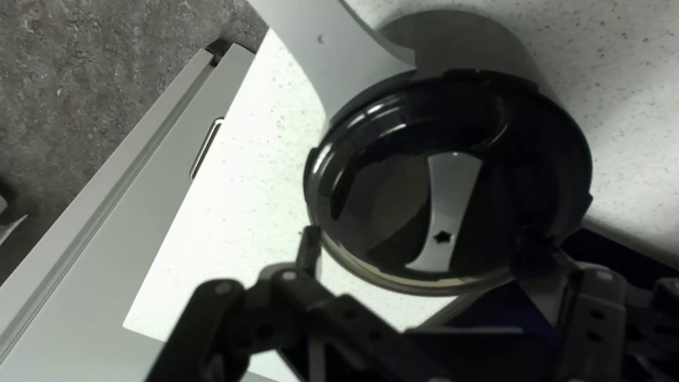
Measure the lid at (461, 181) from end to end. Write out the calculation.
True span ≈ 10.1 cm
Edges: (311, 217), (588, 152)
Span in the image = √((588 - 311)² + (217 - 152)²) = 285 px
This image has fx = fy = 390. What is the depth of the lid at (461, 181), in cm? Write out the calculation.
Distance = focal length × true span / span in the image = 390 × 10.1 / 285 = 13.8 cm
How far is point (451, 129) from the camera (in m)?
0.121
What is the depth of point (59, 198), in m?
1.690
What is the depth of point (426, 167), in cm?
13.0
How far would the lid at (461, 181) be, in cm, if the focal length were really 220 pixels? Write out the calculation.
Distance = focal length × true span / span in the image = 220 × 10.1 / 285 = 7.8 cm
